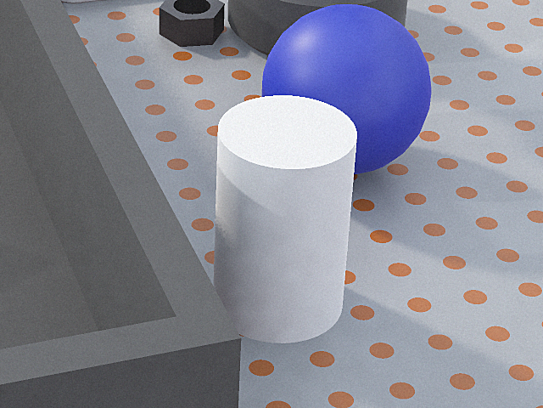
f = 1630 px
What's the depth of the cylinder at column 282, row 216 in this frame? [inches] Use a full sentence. From where the picture was taken, the cylinder at column 282, row 216 is about 20.6 inches away.
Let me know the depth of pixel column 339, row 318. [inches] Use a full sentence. From the lens, pixel column 339, row 318 is about 22.3 inches away.
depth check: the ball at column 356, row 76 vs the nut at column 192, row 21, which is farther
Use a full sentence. Seen from the camera, of the ball at column 356, row 76 and the nut at column 192, row 21 the further one is the nut.
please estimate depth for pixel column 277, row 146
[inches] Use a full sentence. The camera sees pixel column 277, row 146 at a depth of 20.7 inches.
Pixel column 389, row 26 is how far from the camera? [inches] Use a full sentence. Seen from the camera, pixel column 389, row 26 lies at a depth of 24.1 inches.
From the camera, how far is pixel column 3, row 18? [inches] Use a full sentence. In this image, the depth of pixel column 3, row 18 is roughly 24.9 inches.
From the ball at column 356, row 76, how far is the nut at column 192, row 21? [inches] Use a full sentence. The 3D distance between the ball at column 356, row 76 and the nut at column 192, row 21 comes to 5.5 inches.
